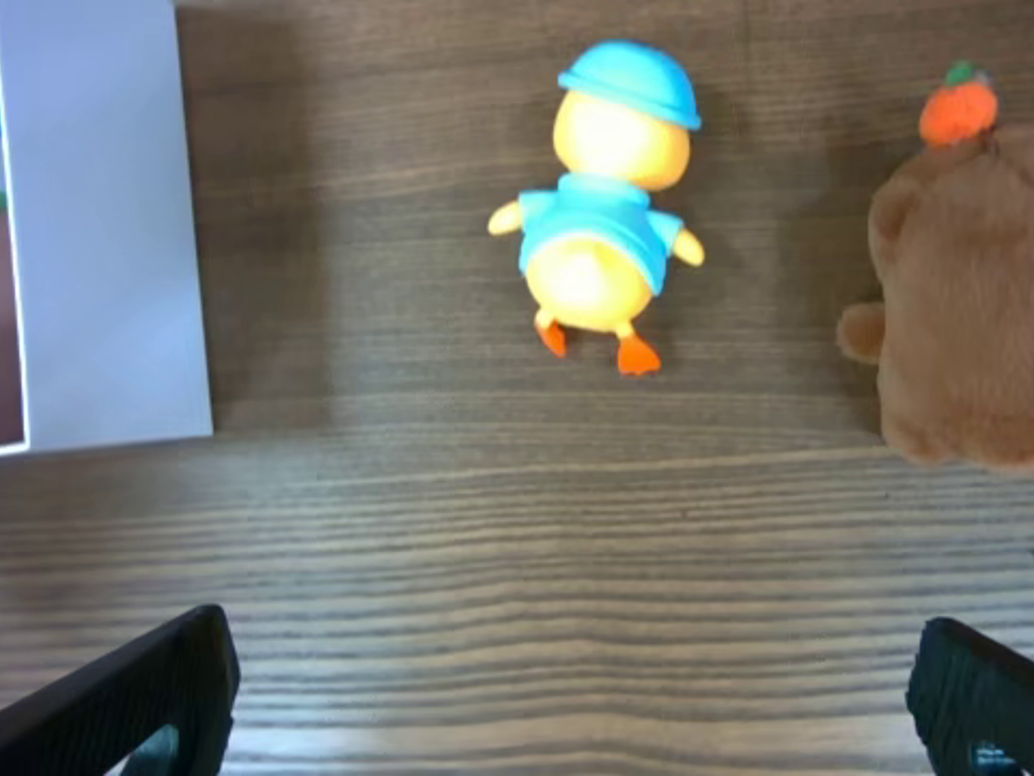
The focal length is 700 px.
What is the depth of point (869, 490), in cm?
27.4
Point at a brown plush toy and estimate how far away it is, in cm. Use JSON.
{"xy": [1026, 337], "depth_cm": 19.3}
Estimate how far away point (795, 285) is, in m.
0.278
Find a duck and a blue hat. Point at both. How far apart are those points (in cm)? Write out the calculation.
Duck: pixel (599, 244), depth ≈ 23.7 cm
Blue hat: pixel (623, 72), depth ≈ 24.1 cm
Offset in the image plane ≈ 6.1 cm
Depth offset = 24.1 - 23.7 = 0.4 cm
Straight-line distance = √(offset in the image plane² + depth offset²) = √(6.1² + 0.4²) = 6.1 cm
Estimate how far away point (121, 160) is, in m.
0.259
